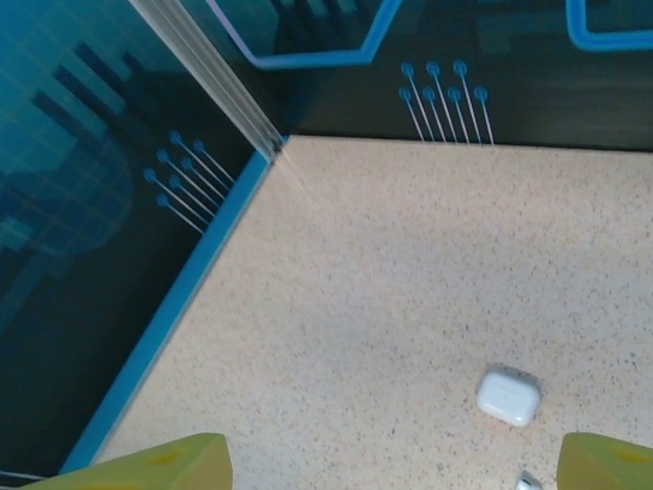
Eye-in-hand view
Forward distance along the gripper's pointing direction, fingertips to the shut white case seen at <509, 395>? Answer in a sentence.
The shut white case seen at <509, 395> is 29.7 centimeters ahead.
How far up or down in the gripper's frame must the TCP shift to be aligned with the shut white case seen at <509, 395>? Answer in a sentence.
The TCP, moving up or down in the tool frame to center on the shut white case seen at <509, 395>, needs to go 23.4 centimeters down.
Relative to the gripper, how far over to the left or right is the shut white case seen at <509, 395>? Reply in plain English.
11.9 centimeters right to line up with the shut white case seen at <509, 395>.
